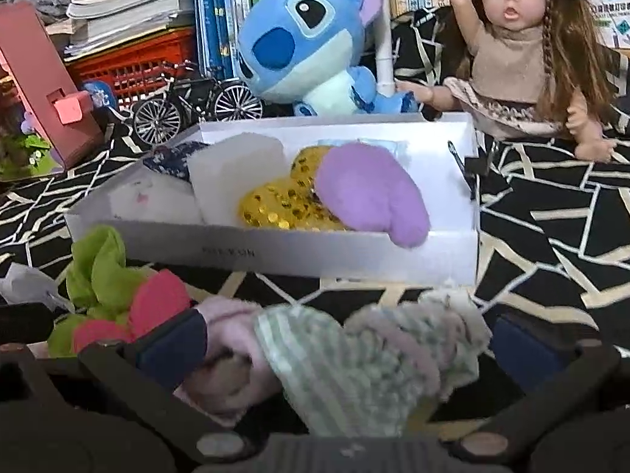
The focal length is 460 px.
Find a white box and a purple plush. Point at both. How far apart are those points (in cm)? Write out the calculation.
White box: pixel (327, 255), depth ≈ 25.4 cm
Purple plush: pixel (361, 181), depth ≈ 25.7 cm
Offset across the image ≈ 4.6 cm
Depth offset = 25.7 − 25.4 = 0.3 cm
Straight-line distance = √(offset across the image² + depth offset²) = √(4.6² + 0.3²) = 4.6 cm
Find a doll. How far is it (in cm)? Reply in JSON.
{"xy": [530, 49], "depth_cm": 41.8}
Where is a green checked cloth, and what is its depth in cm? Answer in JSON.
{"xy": [354, 379], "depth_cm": 13.8}
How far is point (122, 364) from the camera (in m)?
0.075
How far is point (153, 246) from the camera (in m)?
0.287
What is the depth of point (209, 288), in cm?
26.7
